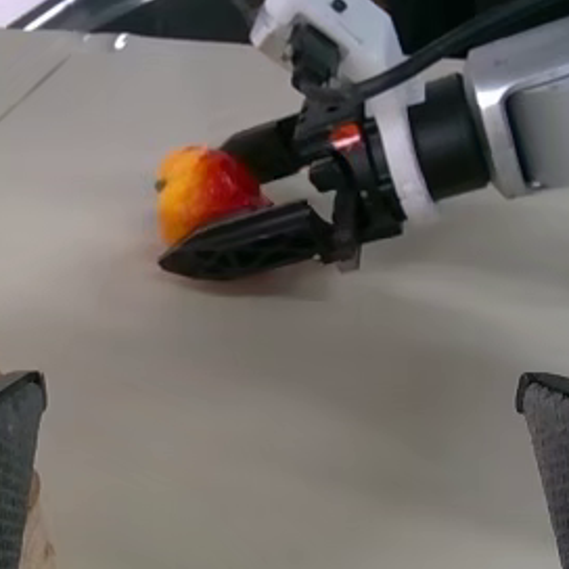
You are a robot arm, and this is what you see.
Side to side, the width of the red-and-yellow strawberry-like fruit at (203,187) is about 4.1 centimeters.
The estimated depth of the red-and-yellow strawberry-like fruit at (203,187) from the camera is 34.5 centimeters.
